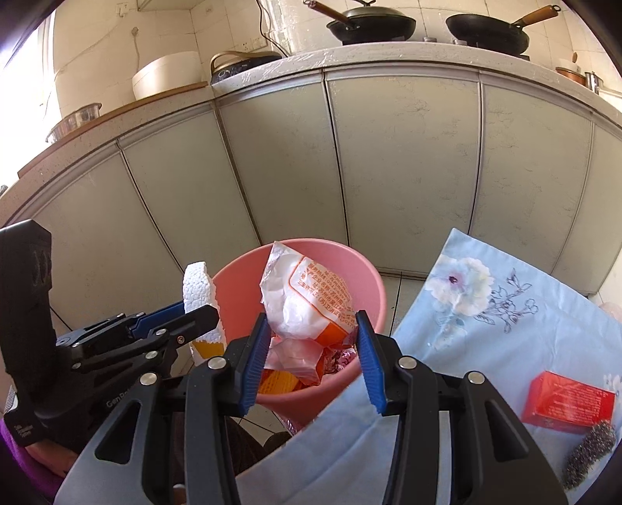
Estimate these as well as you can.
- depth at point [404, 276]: 83.0 cm
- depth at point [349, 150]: 60.6 cm
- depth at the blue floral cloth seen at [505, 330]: 17.2 cm
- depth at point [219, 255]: 77.9 cm
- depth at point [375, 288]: 24.7 cm
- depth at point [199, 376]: 6.7 cm
